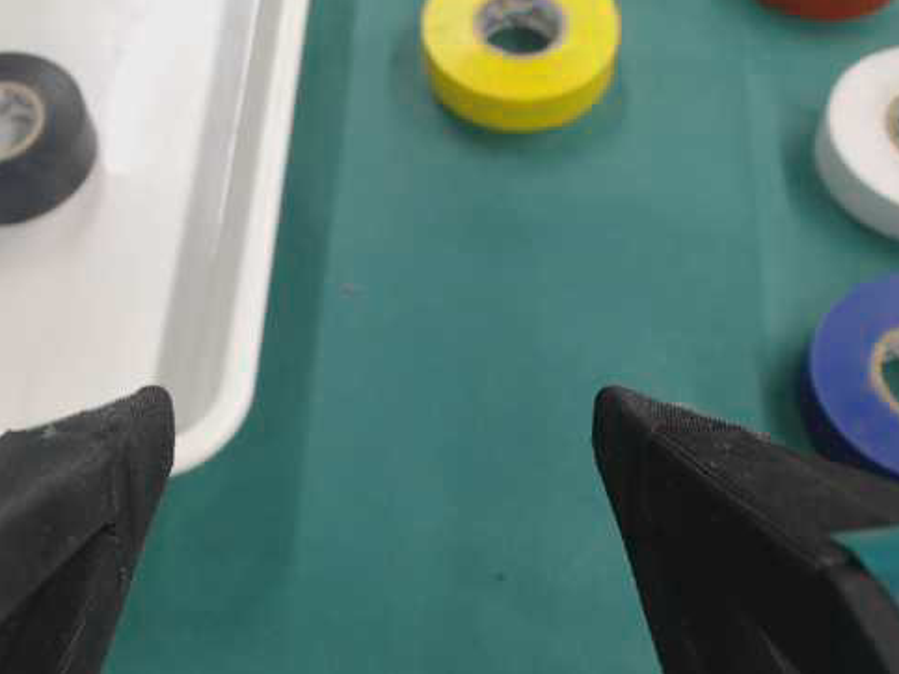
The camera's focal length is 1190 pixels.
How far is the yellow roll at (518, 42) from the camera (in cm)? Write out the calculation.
Real size ~ 7.3 cm
Opposite edges: (425, 42), (618, 42)
Apparent size = 618 - 425 = 193 px
Depth = focal length * real size / apparent size = 1190 * 7.3 / 193 = 45.0 cm
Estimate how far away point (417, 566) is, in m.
0.37
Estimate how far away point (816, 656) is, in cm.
9.9
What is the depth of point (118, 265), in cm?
42.7
